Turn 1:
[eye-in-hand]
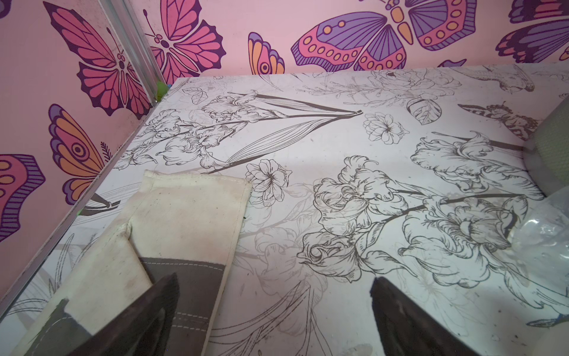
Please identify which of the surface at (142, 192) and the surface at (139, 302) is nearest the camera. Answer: surface at (139, 302)
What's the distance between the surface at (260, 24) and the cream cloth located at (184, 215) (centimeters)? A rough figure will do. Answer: 34
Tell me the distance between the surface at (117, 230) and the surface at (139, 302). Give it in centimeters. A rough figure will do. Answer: 15
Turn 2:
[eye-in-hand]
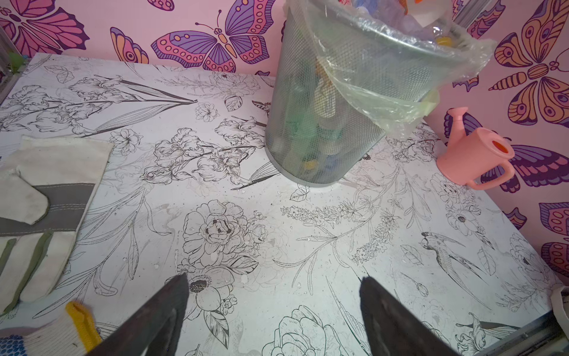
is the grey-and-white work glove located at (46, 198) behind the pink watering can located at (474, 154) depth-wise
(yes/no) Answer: No.
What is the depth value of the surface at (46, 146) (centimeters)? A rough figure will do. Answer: 34
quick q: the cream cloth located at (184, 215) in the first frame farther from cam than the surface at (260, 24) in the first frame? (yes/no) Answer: No.
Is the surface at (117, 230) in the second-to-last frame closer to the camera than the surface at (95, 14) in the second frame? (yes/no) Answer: Yes.
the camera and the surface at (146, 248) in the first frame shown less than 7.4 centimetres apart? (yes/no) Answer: No.
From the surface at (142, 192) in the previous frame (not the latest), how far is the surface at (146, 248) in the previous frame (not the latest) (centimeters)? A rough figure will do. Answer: 7
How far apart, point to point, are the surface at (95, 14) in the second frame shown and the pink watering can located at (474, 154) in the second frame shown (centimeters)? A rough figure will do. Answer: 95
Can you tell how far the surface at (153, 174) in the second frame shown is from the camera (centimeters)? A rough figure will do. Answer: 36
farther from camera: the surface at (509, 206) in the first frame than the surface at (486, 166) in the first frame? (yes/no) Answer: No.
